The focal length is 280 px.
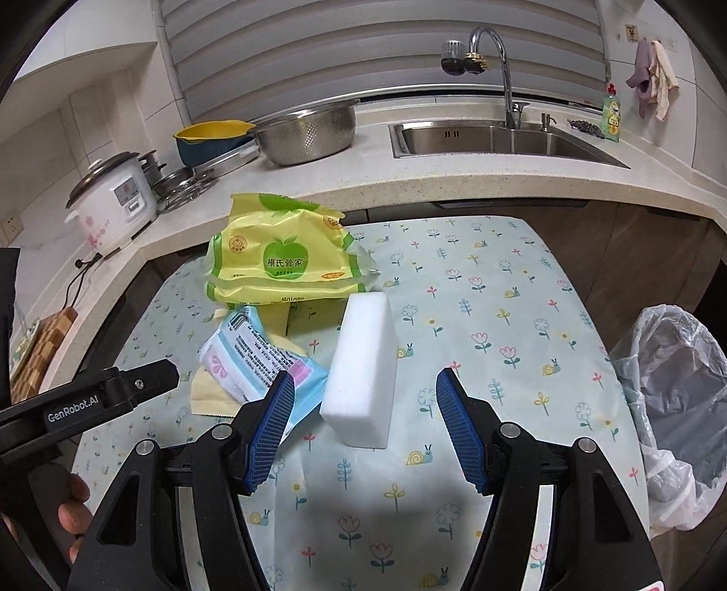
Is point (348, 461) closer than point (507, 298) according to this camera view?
Yes

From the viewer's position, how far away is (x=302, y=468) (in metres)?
0.189

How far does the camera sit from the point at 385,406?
189 millimetres

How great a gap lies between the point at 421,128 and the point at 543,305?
70.8 centimetres

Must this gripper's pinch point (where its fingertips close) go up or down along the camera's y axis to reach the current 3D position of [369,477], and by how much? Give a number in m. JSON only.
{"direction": "down", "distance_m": 0.087}

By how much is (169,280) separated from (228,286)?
369mm

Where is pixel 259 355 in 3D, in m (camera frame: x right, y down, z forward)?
(-0.076, 0.035, 0.191)

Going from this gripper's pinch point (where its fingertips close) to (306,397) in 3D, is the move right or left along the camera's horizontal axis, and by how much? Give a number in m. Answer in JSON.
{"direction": "left", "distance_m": 0.043}

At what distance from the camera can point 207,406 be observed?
23.6 centimetres

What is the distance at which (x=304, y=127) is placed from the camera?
0.481 metres

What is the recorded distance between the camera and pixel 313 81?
0.707 metres

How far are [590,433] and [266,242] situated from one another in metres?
0.328

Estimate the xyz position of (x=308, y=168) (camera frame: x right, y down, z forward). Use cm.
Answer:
(-11.3, -27.6, 51.1)

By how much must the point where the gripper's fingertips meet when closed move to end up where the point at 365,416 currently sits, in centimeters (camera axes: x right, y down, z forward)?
(-0.1, 2.5, 2.0)

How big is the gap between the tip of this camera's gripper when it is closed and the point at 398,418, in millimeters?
97

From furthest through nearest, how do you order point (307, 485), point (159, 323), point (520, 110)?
point (520, 110) > point (159, 323) > point (307, 485)

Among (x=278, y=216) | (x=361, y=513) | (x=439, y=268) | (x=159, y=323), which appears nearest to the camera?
(x=361, y=513)

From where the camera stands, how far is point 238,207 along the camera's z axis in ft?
0.755

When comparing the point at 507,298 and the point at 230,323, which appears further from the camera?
the point at 507,298

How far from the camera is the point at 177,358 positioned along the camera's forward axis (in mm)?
306

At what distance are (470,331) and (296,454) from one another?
7.38 inches

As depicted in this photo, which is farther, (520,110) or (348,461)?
(520,110)

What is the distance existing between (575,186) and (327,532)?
0.553 m

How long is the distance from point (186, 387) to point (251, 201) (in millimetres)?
219

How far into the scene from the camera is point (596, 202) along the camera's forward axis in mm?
359

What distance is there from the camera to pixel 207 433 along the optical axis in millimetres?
71

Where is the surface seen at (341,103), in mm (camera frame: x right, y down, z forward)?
(-61, -505, 570)
